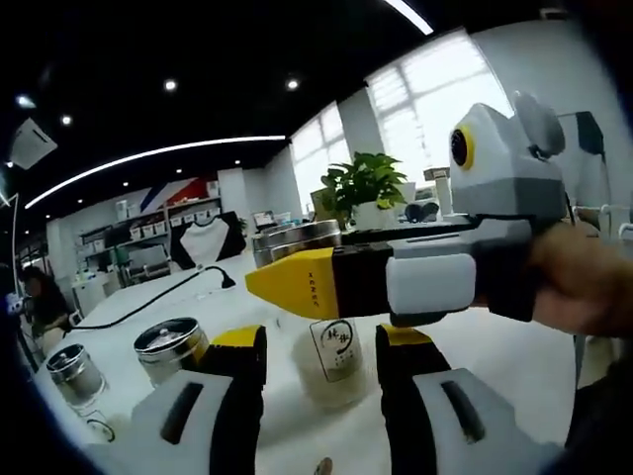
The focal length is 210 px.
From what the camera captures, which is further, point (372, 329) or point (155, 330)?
point (372, 329)

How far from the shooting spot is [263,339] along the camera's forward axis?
0.10m

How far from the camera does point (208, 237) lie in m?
1.06

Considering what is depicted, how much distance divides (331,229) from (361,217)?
78.8cm

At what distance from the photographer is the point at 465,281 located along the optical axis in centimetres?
5.2

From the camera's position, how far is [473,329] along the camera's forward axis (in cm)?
14.2

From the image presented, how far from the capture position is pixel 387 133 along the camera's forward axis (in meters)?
2.41

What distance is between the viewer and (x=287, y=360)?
0.565 feet

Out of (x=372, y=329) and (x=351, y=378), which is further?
(x=372, y=329)

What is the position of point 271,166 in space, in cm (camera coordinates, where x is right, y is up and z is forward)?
(-134.6, 179.6, 511.7)

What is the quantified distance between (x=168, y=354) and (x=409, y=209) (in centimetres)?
88.7

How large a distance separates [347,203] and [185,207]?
468.2cm

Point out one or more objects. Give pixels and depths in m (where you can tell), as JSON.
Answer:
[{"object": "green plant", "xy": [366, 183], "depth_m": 0.875}, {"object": "small white label", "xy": [337, 348], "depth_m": 0.099}, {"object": "steel pot", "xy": [297, 240], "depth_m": 0.104}, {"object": "black cable", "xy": [151, 301]}]

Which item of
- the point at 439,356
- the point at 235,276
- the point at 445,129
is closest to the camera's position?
the point at 439,356

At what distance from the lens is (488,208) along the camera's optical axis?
79 millimetres

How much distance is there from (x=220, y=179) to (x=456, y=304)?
5.48m

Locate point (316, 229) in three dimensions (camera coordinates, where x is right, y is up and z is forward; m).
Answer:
(-0.003, 0.003, 0.107)

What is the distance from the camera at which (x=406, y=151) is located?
7.440 ft
